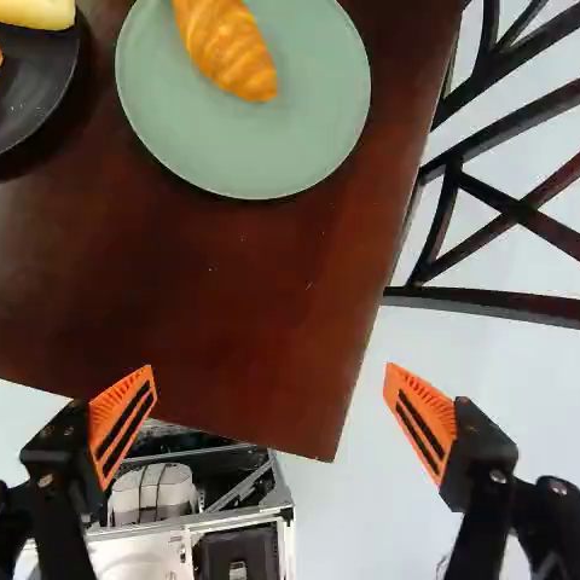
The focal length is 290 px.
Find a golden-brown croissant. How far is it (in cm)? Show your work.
Position in the image: (230, 50)
Edges: (192, 61), (261, 33)
Size in pixels = √((261 − 192)² + (61 − 33)²) = 74 px
Physical size ≈ 7.2 cm
Depth = focal length × physical size / size in pixels = 290 × 7.2 / 74 = 28.2 cm
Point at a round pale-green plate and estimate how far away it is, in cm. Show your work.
Position in the image: (312, 115)
Edges: (120, 99), (369, 99)
Size in pixels = 369 − 120 = 249 px
Physical size ≈ 25.6 cm
Depth = focal length × physical size / size in pixels = 290 × 25.6 / 249 = 29.8 cm
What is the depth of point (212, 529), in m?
0.497
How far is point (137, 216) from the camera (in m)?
0.292
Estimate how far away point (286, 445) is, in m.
0.308
